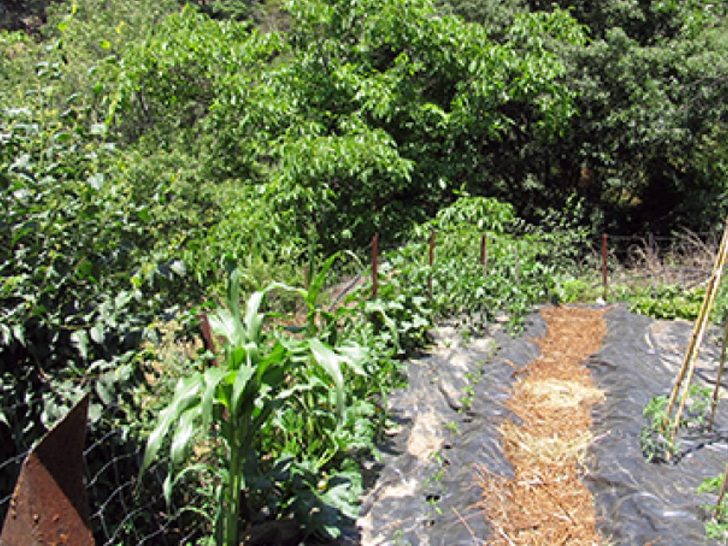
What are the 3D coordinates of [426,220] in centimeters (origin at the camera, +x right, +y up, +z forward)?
(73, 60, 755)

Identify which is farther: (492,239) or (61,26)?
(492,239)

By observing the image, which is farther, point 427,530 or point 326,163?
point 326,163

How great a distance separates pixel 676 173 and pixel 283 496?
351 inches

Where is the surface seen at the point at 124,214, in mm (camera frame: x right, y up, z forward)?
(-908, 231, 2714)

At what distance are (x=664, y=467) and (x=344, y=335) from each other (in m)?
1.66

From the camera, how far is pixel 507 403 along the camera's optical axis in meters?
3.96

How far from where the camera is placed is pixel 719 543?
96.9 inches

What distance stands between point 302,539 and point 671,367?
3.15 metres

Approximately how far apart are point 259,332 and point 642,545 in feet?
5.52

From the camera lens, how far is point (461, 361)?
4364mm

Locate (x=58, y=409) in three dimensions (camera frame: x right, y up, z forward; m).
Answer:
(-1.02, -0.46, 2.45)

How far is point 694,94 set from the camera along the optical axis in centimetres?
850

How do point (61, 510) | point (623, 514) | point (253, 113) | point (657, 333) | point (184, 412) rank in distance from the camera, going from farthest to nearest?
point (253, 113)
point (657, 333)
point (623, 514)
point (184, 412)
point (61, 510)

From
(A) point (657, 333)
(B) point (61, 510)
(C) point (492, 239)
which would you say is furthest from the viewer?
(C) point (492, 239)

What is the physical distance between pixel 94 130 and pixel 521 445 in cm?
249

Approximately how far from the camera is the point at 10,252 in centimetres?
257

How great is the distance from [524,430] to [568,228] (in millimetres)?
5874

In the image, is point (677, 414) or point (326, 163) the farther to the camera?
point (326, 163)

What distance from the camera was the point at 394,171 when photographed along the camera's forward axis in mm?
6925

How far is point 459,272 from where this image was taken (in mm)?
5430

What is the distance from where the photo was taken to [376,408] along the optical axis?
326 centimetres

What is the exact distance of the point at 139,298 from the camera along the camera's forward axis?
8.90ft
